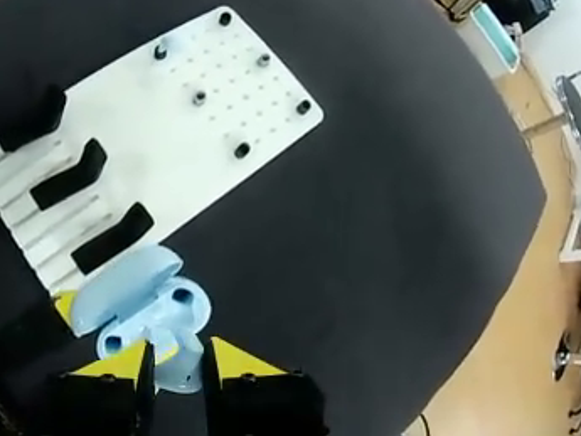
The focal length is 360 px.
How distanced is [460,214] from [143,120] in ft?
1.228

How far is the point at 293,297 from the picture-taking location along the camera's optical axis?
1.023 ft

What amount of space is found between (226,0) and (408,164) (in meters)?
0.267

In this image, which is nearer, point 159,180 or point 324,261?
point 159,180

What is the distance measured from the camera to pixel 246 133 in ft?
1.017

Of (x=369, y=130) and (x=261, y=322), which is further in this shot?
(x=369, y=130)

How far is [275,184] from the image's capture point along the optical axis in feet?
1.048

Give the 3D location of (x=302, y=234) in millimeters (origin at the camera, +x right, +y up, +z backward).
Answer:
(11, -15, -323)

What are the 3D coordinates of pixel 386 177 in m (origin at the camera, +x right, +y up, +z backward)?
(0.104, 0.042, -0.372)

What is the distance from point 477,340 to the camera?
40.6cm

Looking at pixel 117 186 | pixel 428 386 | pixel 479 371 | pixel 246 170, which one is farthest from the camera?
pixel 479 371

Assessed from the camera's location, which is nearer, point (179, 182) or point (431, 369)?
point (179, 182)

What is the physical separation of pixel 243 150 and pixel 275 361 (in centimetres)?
18.5

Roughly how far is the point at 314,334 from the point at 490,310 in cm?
28.0

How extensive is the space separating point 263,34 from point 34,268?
31.7cm

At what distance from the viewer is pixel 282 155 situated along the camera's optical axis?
0.326 m

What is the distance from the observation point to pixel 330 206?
0.339m

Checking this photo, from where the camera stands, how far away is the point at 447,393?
106.6 centimetres

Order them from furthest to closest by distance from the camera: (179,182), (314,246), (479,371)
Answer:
1. (479,371)
2. (314,246)
3. (179,182)

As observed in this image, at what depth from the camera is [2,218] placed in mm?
217

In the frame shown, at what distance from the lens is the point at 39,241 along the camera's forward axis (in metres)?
0.228

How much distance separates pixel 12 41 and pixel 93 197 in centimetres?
19.8

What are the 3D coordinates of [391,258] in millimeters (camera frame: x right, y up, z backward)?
(107, -41, -360)
